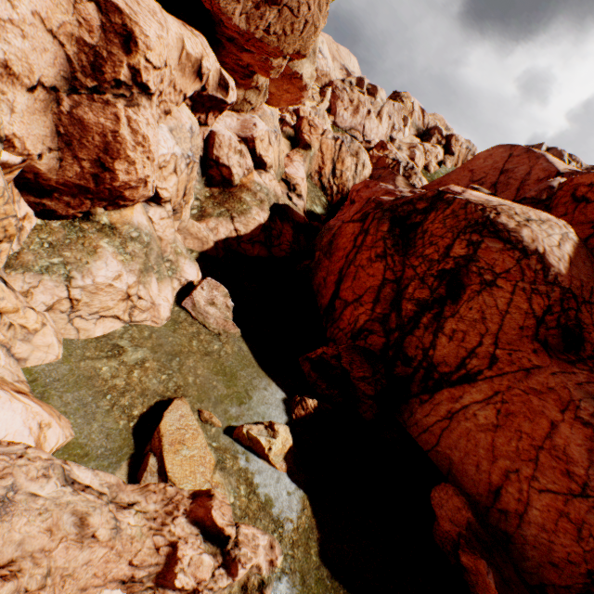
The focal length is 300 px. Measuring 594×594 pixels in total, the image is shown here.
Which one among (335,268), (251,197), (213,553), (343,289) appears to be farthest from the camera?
(251,197)

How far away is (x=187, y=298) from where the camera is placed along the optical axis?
15812 mm

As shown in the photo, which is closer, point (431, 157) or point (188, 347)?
point (188, 347)

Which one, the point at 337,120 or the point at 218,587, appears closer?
the point at 218,587

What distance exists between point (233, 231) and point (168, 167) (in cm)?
880

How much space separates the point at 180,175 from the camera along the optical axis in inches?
584

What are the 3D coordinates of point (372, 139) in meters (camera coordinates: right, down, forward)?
(13.11, -27.26, 51.47)

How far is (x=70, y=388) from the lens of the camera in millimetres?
10141

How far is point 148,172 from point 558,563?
70.2 ft

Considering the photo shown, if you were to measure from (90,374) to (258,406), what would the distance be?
668cm

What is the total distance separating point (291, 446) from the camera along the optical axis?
12.3m

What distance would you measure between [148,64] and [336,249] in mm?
15255

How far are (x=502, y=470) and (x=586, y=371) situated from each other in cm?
558

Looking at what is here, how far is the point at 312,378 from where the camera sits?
16.2 meters

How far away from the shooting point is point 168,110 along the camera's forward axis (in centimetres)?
1373

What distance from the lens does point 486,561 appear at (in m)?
9.45

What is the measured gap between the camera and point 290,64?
82.3 feet

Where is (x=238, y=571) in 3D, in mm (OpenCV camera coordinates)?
(-1460, 6901, 7473)

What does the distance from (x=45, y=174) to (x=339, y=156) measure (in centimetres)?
3527

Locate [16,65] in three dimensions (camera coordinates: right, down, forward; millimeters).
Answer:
(-6761, -5577, 7152)

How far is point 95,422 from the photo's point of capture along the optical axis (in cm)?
986

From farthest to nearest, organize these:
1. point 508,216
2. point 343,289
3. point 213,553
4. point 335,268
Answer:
point 335,268 → point 343,289 → point 508,216 → point 213,553

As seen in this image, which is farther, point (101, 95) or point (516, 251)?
point (516, 251)
